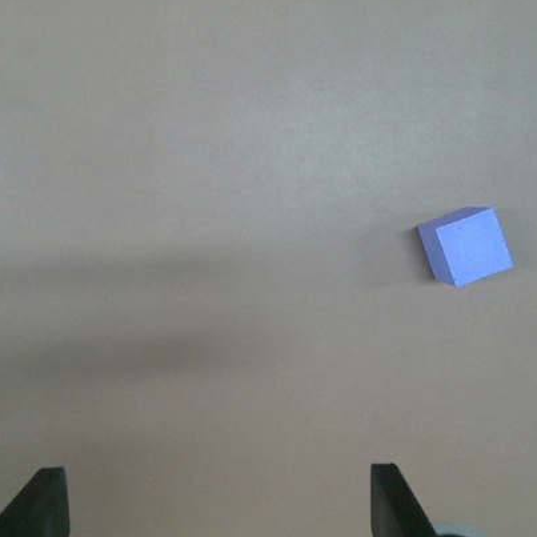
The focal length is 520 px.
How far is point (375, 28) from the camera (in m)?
0.513
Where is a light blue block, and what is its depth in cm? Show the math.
Position in the image: (467, 249)
Endpoints: (428, 259), (502, 233)
Size in the image = √((502 - 428)² + (259 - 233)²) = 78 px
Real size ≈ 7.4 cm
Depth = focal length × real size / size in the image = 520 × 7.4 / 78 = 49.3 cm
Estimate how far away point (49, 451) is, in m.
0.594
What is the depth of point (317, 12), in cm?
51.1
